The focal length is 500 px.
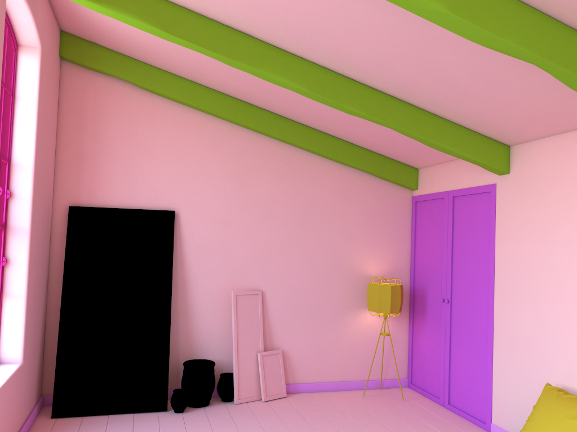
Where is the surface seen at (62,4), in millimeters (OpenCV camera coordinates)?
(-2185, -2099, 4827)

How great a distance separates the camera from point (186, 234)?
5946mm

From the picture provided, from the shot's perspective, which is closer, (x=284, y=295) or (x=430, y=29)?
(x=430, y=29)

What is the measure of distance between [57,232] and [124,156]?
1.12 metres

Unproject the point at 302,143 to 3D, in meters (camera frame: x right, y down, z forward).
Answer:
(0.18, -0.99, 6.26)

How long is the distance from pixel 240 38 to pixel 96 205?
2.64 m

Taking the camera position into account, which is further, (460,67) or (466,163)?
(466,163)

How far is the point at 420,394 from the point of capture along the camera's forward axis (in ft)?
21.0

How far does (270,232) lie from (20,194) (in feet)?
9.25

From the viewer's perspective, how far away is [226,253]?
6.07m

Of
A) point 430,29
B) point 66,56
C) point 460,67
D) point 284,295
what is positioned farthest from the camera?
point 284,295

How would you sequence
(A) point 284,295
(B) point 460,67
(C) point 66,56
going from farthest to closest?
1. (A) point 284,295
2. (C) point 66,56
3. (B) point 460,67

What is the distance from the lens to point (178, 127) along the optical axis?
596 cm

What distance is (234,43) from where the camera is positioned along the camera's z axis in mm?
4272

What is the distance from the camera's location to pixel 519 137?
15.6ft

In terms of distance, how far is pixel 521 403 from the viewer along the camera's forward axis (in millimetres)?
4733

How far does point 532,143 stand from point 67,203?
490 centimetres

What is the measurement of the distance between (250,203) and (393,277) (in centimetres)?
218

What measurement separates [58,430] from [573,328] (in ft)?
15.6

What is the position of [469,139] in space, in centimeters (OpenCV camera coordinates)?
(177, -81, 491)

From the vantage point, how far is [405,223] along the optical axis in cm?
678

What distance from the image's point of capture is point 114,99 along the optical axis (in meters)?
5.76

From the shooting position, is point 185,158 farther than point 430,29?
Yes
